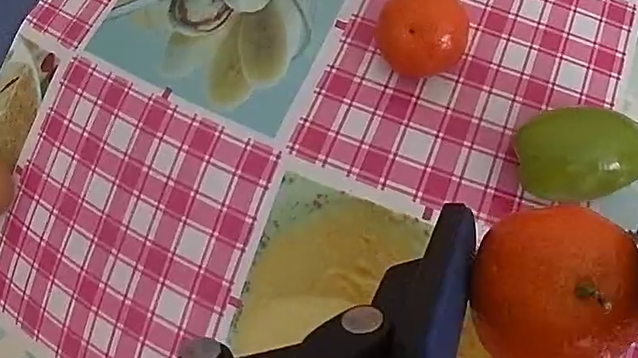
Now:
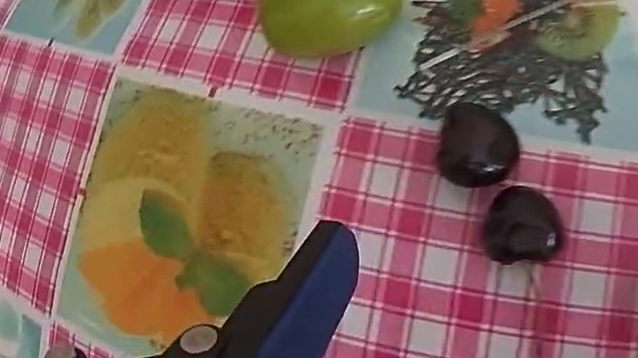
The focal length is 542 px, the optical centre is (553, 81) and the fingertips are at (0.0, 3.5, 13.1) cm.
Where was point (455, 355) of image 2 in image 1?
out of view
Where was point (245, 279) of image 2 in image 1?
out of view
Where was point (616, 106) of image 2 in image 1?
out of view
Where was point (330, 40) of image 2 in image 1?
[592, 191]
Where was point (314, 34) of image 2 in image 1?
[582, 186]
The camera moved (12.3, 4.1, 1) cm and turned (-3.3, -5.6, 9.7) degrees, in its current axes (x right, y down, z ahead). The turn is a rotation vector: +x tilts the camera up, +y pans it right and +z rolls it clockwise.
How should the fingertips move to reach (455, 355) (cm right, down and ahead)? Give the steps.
Match in image 1: out of view, so can't triangulate
Depth ≈ 16.7 cm
Right of the camera ≈ -3.4 cm
Down from the camera ≈ 9.4 cm
Offset = (right, down, depth) - fingertips = (-3.4, 9.4, 16.7) - (0.0, 3.5, 13.1) = (-3.4, 5.9, 3.6) cm
If I closed now, would that point be between the fingertips? no
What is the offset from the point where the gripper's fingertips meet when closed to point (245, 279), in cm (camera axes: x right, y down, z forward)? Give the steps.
Match in image 1: out of view, so can't triangulate
Depth ≈ 16.8 cm
Right of the camera ≈ -11.4 cm
Down from the camera ≈ 7.4 cm
Offset = (right, down, depth) - fingertips = (-11.4, 7.4, 16.8) - (0.0, 3.5, 13.1) = (-11.4, 3.9, 3.7) cm
If I closed now, would that point be between the fingertips? no
